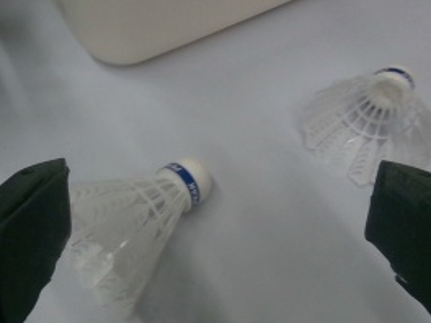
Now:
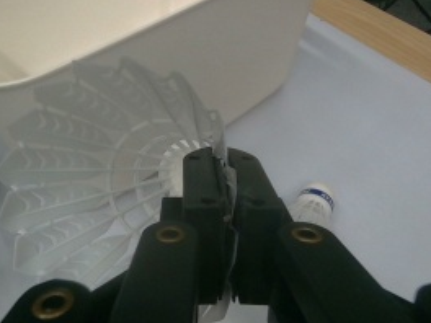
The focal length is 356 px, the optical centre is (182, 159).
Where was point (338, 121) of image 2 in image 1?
[417, 16]
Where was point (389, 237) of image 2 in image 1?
out of view
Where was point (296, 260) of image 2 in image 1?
on the gripper
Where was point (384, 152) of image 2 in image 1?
out of view
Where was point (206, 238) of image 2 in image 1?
on the gripper
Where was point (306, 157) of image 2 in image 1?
[376, 47]
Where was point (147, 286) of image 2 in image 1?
on the gripper
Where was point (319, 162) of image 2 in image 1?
[391, 54]
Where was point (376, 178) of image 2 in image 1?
out of view
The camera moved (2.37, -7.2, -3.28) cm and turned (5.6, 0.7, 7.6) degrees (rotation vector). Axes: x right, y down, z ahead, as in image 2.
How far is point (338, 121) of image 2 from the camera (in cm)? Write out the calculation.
Same point in image 1: (417, 16)
Lens distortion: small
Without the rotation = (417, 16) rotated by (-5.6, -0.7, -7.6) degrees = (385, 28)
Parallax in y = 28 − 121 = -93 px
Pixels from centre = 28 − 159 = -131 px
Depth = (focal length × move down − pixels from centre × move ahead) ÷ parallax = (356 × (-7.2) − (-131) × (-3.28)) ÷ (-93) = (-2563.2 − 429.68) ÷ (-93) = -2992.88 ÷ (-93) = 32.2 cm
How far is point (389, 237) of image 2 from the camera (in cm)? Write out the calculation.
Same point in image 1: out of view, so can't triangulate
Estimated depth ≈ 25.8 cm
